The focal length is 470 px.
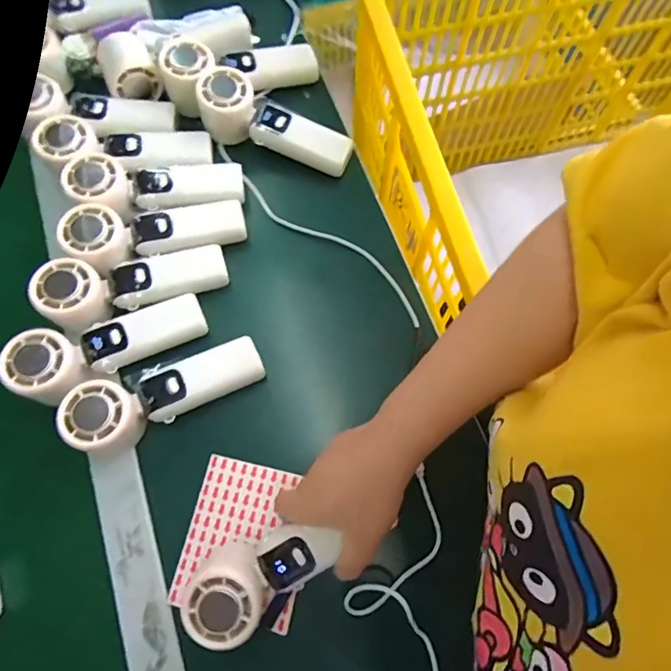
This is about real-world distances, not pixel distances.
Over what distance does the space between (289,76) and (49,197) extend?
28.8cm

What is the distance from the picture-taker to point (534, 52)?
0.68 metres

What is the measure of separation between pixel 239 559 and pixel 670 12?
35.70 inches

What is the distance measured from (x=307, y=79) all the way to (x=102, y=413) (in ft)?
1.34

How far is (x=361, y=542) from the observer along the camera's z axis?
1.063ft

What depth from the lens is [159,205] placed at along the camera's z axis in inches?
18.35

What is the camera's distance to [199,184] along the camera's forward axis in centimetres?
47.8

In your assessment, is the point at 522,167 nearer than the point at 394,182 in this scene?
No

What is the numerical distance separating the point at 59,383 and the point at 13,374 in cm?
3.5

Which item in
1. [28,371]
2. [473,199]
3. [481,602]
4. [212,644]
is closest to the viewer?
[481,602]

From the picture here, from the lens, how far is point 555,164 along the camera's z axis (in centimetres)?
85.1

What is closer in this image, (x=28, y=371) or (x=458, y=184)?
(x=28, y=371)

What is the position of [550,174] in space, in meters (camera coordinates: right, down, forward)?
(0.387, -0.289, 0.853)

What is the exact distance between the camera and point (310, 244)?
485 mm

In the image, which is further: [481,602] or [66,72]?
[66,72]

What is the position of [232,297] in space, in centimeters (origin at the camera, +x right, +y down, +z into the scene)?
(-10.3, -3.8, 47.3)

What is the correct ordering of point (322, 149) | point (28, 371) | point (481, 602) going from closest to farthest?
1. point (481, 602)
2. point (28, 371)
3. point (322, 149)

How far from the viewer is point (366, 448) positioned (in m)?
0.33

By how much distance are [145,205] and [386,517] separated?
36.6 centimetres

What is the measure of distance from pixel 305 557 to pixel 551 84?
2.547ft

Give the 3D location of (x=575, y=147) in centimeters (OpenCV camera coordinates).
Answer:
(45.7, -35.8, 90.1)

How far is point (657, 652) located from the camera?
0.500 feet

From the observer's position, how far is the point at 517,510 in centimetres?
19.8
